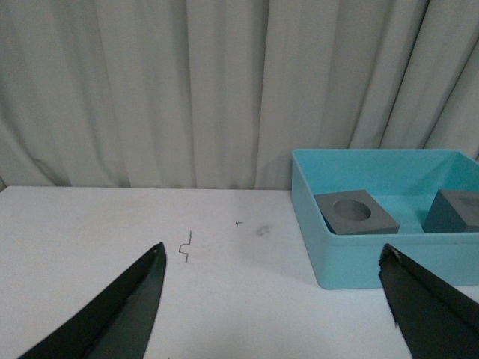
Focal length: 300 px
how far away is the box at (341, 258) from the camera in this shot
Measure in inches.

Roughly 14.2 inches

how far away is the block at (352, 212) from the camera in this shot
Measure in inches.

Roughly 16.9 inches

Where is the box at (341, 258) vertically relative to where my hand is pointing, in the wrist camera image? Measure in inches.

7.5 inches down

